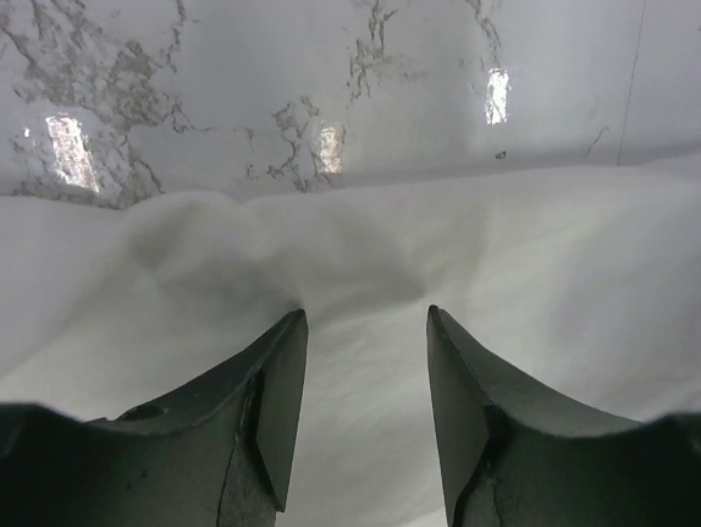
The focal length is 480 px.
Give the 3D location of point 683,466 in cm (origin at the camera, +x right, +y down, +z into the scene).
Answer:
(2.3, 1.4, 3.2)

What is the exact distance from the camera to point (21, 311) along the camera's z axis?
12.6 cm

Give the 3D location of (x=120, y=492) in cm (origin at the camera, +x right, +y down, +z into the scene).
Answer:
(-2.2, 2.2, 4.7)

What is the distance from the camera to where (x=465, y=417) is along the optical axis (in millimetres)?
87

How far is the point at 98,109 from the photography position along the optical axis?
11.7cm

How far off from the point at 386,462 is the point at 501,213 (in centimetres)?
11.0

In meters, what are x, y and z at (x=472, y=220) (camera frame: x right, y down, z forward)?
(0.041, -0.014, 0.159)

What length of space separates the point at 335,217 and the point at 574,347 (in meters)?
0.126

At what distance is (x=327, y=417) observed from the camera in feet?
0.582

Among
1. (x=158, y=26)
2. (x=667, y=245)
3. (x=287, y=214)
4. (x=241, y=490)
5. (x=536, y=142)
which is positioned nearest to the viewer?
(x=241, y=490)

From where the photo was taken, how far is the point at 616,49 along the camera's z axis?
155mm

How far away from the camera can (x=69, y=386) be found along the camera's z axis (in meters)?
0.138

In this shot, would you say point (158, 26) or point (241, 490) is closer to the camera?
point (241, 490)

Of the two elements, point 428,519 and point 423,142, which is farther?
point 428,519

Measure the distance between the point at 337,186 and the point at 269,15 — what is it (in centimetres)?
4.9

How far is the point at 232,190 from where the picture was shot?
5.29 inches

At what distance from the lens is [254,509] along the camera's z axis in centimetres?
8.7

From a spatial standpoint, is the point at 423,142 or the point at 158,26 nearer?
the point at 158,26

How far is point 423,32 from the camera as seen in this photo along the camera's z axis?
0.133m

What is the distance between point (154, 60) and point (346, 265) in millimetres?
76

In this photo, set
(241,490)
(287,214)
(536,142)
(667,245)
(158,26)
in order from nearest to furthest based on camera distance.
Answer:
(241,490) → (158,26) → (287,214) → (536,142) → (667,245)

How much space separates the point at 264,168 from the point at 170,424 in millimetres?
84

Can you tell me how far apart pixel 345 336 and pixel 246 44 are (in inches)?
3.73
